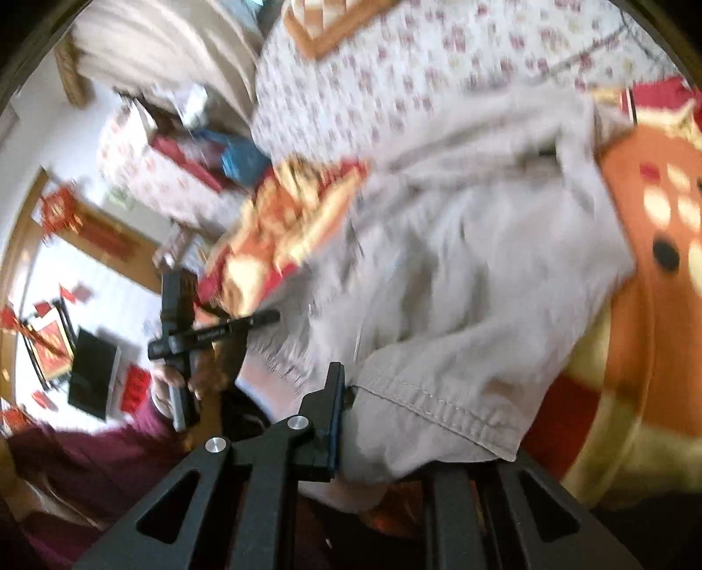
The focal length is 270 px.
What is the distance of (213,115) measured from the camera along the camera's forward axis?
3.346ft

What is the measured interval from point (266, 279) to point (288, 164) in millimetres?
407

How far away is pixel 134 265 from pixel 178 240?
561mm

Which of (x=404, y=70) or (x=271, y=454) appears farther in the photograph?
(x=404, y=70)

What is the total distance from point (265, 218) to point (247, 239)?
0.086 meters

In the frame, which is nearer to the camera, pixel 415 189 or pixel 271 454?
pixel 271 454

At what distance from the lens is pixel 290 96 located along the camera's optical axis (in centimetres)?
66.6

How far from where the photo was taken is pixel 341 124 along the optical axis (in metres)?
0.625

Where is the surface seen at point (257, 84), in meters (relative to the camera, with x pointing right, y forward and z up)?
(-0.347, 0.679, 0.763)

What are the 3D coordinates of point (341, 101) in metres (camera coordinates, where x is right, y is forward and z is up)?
(-0.038, 0.578, 0.529)

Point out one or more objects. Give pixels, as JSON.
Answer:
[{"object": "dark panel", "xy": [91, 373]}, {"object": "jacket", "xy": [474, 280]}]

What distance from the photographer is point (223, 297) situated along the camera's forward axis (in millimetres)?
733

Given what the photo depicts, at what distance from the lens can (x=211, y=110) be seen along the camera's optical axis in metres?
0.969

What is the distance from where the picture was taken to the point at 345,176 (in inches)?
25.83

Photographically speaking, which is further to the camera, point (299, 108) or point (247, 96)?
point (247, 96)

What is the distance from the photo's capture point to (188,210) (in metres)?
1.467

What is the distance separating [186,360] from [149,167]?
65.20 inches

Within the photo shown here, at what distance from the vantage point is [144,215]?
1545 mm
